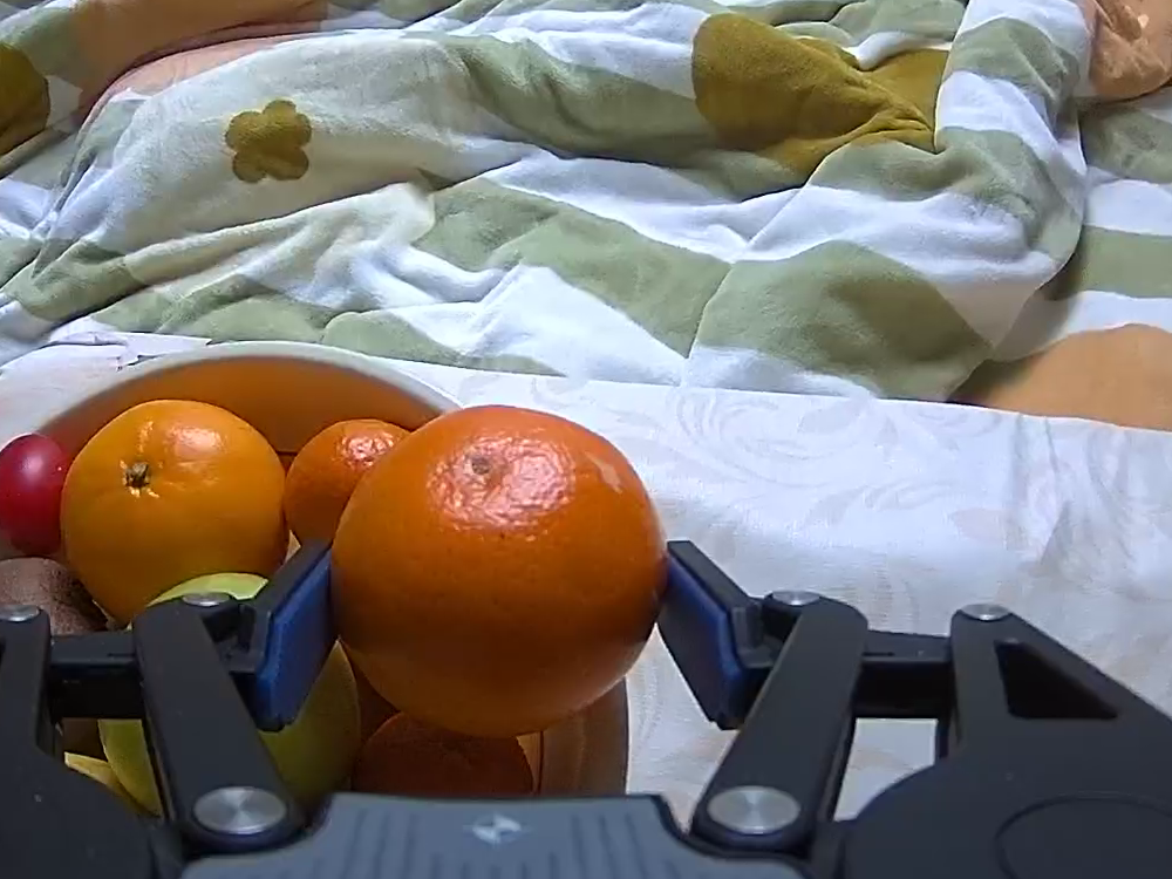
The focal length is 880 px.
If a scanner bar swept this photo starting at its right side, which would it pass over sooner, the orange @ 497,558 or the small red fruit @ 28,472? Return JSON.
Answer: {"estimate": "the orange"}
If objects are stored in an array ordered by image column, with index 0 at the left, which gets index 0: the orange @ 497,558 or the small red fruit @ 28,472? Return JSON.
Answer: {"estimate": "the small red fruit"}
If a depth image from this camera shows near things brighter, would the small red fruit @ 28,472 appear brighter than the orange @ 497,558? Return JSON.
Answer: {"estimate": "no"}
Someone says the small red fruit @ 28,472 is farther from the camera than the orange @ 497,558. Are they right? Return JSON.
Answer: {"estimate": "yes"}
